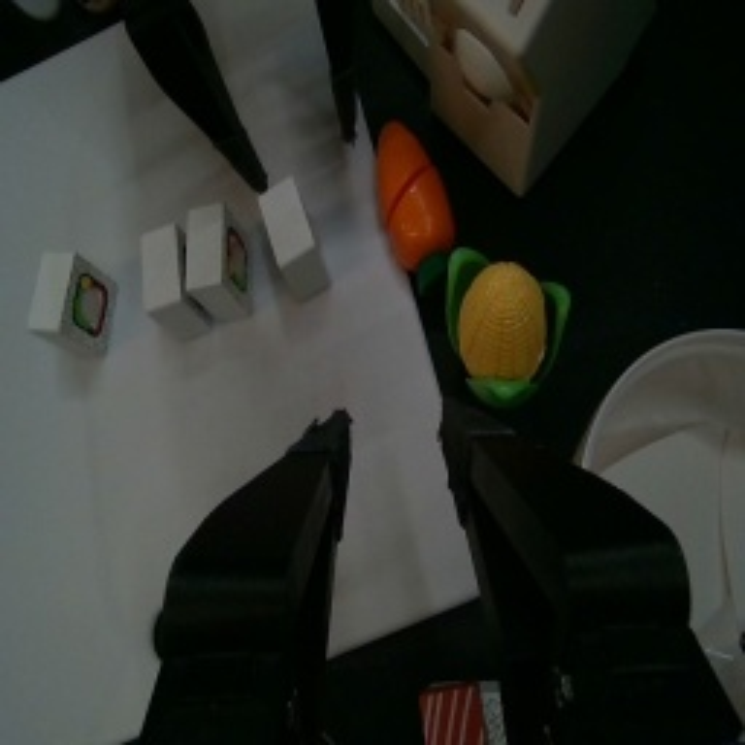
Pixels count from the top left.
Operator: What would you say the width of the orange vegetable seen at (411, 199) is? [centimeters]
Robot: roughly 3.5cm
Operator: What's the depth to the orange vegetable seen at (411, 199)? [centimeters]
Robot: roughly 25.1cm
